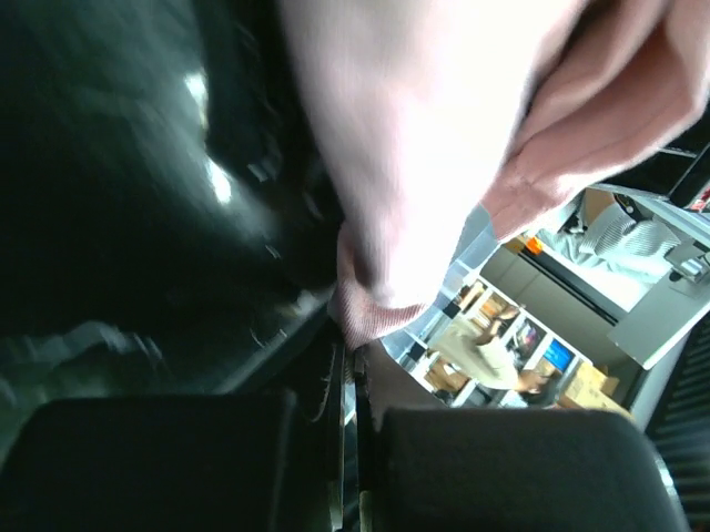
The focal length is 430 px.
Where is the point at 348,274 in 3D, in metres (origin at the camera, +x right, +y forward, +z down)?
(-0.002, 0.107, 0.001)

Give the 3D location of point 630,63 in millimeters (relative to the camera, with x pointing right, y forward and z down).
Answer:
(59, 92, -44)

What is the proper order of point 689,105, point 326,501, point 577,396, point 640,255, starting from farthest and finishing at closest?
point 577,396 → point 640,255 → point 689,105 → point 326,501

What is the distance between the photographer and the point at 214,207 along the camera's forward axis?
6.8cm

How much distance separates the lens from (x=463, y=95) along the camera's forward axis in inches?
2.79

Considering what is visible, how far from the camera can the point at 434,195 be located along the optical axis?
0.283 ft

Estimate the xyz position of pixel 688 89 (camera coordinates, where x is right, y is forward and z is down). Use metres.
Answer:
(0.069, 0.088, -0.037)

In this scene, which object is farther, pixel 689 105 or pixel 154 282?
pixel 689 105

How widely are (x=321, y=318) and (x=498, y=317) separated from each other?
4.560 m

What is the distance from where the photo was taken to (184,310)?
8.1 centimetres

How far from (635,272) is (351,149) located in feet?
4.820

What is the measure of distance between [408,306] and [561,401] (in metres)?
4.470

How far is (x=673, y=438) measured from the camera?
144.28 inches

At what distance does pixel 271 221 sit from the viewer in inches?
3.35

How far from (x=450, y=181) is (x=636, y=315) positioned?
1177 millimetres

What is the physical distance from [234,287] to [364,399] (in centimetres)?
3.6

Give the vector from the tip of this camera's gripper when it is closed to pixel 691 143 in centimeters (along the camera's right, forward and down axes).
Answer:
(15.1, 4.1, -7.6)

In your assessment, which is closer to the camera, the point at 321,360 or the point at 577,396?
the point at 321,360

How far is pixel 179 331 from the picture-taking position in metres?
0.085

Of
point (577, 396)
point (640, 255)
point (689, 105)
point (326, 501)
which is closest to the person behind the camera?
point (326, 501)

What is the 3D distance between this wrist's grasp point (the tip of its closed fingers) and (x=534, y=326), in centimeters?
464.3

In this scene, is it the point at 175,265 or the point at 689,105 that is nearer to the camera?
the point at 175,265

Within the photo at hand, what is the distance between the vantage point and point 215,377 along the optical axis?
11.6 cm

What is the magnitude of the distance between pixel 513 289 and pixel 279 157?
489.8 centimetres

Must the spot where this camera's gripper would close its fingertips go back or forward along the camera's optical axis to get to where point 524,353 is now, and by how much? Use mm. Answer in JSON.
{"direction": "forward", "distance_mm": 4097}

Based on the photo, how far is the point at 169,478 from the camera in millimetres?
30

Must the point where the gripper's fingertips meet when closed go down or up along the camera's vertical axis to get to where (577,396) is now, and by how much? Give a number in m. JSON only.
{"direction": "down", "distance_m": 1.158}
